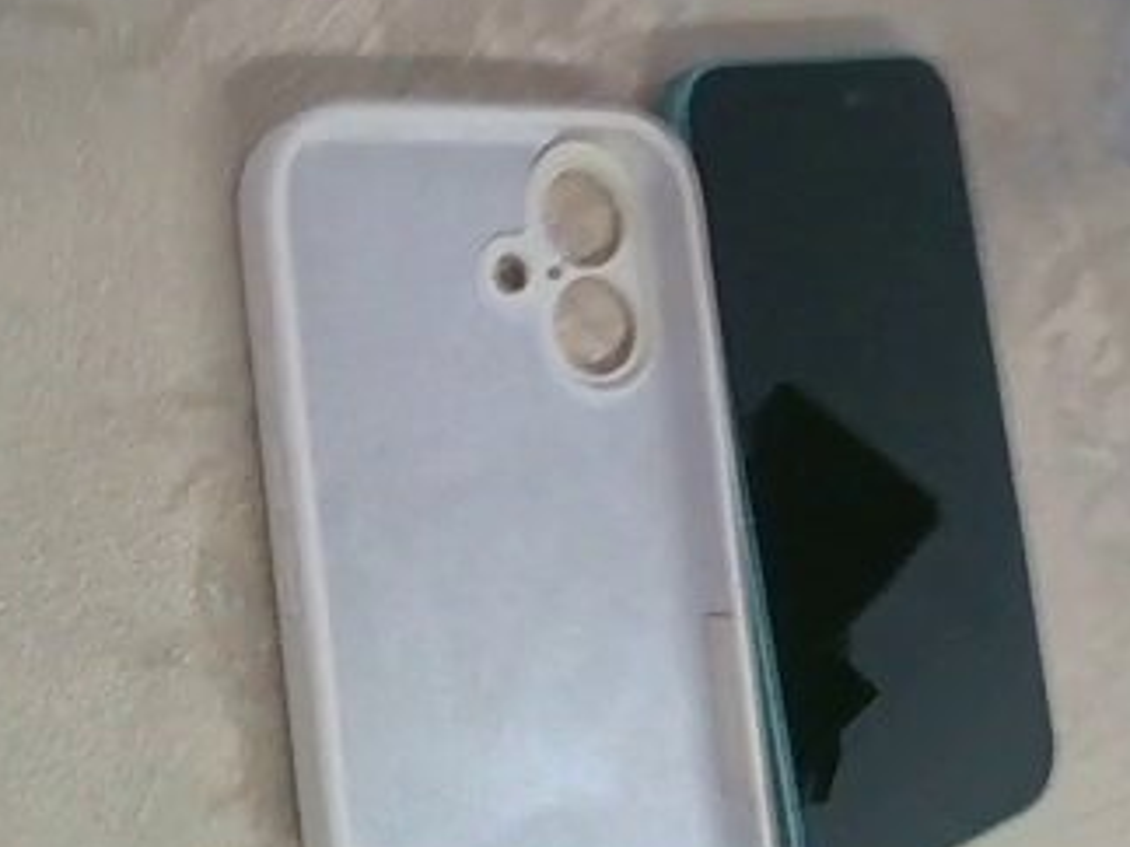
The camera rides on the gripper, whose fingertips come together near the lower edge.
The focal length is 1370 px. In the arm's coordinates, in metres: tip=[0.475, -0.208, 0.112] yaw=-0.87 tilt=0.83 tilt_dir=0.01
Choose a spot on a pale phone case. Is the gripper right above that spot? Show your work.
Pale phone case: pixel (519, 677)
Where the gripper would land: (119, 707)
Error right in the image ≈ 0.062 m
Error up in the image ≈ 0.000 m
Image right, in the arm's axes = (cos(yaw), sin(yaw)) = (cos(-0.87), sin(-0.87)) = (0.645, -0.764)
Image up, in the arm's axes = (-sin(yaw), cos(yaw)) = (0.764, 0.645)
Move = error right × image right + error up × image up = 0.062 × (0.645, -0.764) + 0.000 × (0.764, 0.645) = (0.040, -0.047) m
Goal = tip + move = (0.475, -0.208) + (0.040, -0.047) = (0.515, -0.255) m
Length of the move = √(0.040² + (-0.047)²) = 0.062 m
Lined up (within 0.02 m)? 0.062 ≥ 0.02, so no
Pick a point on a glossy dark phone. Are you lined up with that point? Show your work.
Glossy dark phone: pixel (911, 719)
Where the gripper would land: (119, 707)
Error right in the image ≈ 0.143 m
Error up in the image ≈ -0.011 m
Image right, in the arm's axes = (cos(yaw), sin(yaw)) = (cos(-0.87), sin(-0.87)) = (0.645, -0.764)
Image up, in the arm's axes = (-sin(yaw), cos(yaw)) = (0.764, 0.645)
Move = error right × image right + error up × image up = 0.143 × (0.645, -0.764) + (-0.011) × (0.764, 0.645) = (0.084, -0.116) m
Goal = tip + move = (0.475, -0.208) + (0.084, -0.116) = (0.559, -0.324) m
Length of the move = √(0.084² + (-0.116)²) = 0.143 m
Lined up (within 0.02 m)? 0.143 ≥ 0.02, so no
